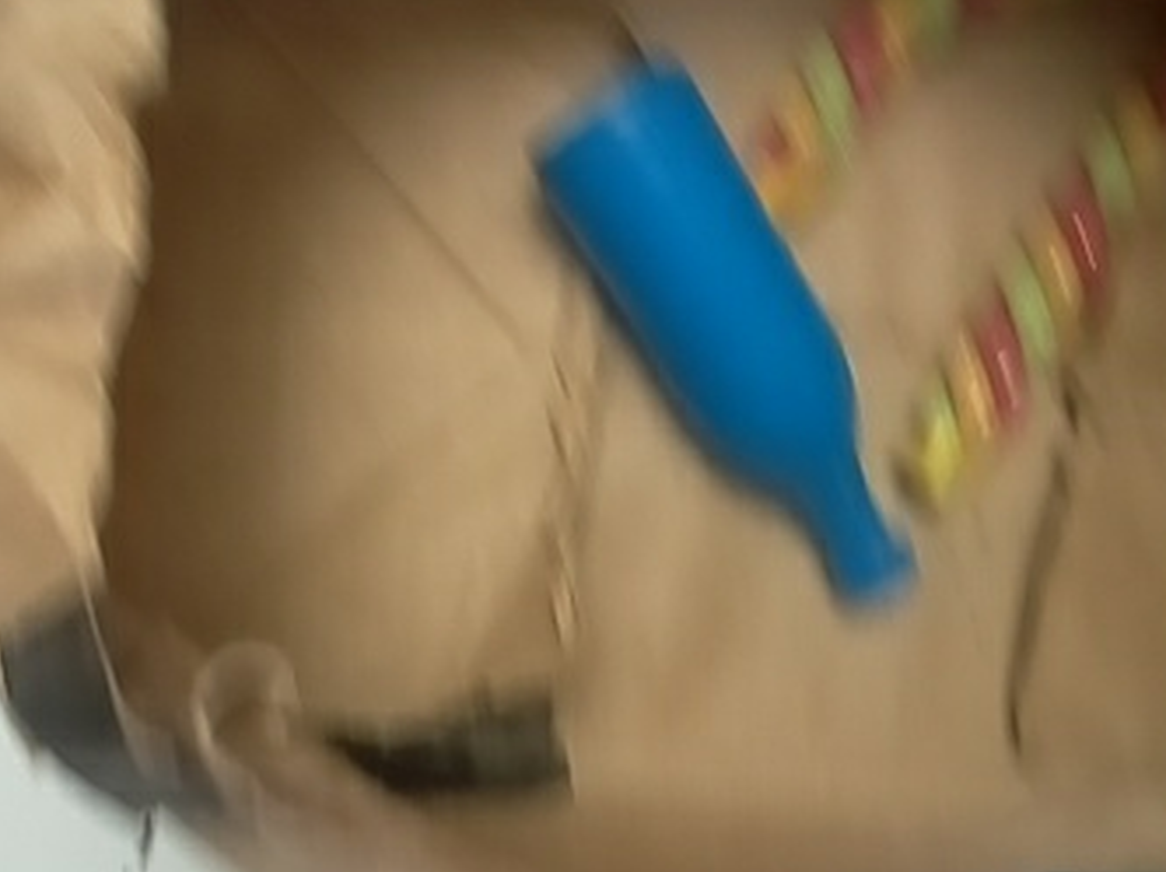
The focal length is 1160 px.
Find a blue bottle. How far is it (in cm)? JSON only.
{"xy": [653, 197], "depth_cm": 22.0}
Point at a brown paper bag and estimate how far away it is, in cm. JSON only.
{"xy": [302, 460], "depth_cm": 24.1}
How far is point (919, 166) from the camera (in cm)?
24.5
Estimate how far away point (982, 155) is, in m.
0.245
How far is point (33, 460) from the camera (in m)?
0.122
